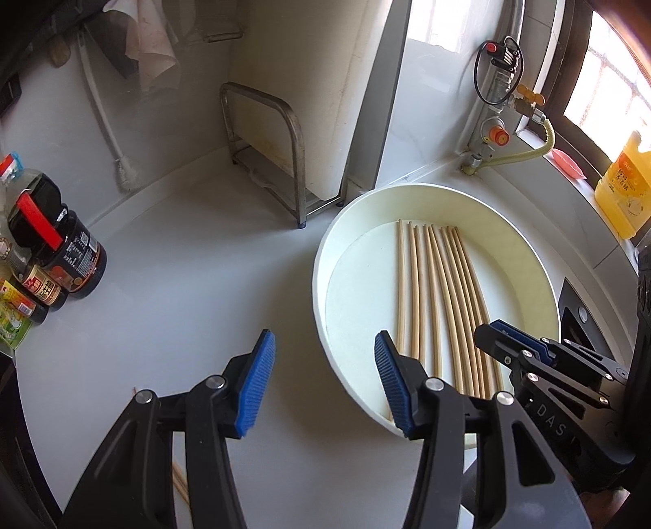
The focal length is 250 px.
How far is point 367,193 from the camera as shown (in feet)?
0.850

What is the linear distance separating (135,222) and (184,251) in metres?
0.147

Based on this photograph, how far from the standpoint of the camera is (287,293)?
286mm

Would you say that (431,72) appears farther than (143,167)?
No

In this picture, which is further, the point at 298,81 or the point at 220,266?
the point at 220,266

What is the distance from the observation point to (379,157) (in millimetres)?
277

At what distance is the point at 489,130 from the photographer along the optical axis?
0.310 metres

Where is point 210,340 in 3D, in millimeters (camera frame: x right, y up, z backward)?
(-127, -76, -250)

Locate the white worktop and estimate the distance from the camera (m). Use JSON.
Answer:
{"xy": [183, 252], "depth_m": 0.308}

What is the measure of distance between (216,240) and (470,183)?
18.87 inches

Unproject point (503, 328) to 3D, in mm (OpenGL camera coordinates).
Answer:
(133, -42, -148)

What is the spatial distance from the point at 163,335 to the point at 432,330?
30.7 cm

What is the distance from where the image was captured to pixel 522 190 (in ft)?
1.216

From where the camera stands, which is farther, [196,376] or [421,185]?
[421,185]

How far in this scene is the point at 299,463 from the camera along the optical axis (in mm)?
190

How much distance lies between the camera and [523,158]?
308 mm

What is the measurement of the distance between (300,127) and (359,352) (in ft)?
0.742

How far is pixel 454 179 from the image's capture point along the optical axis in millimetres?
425
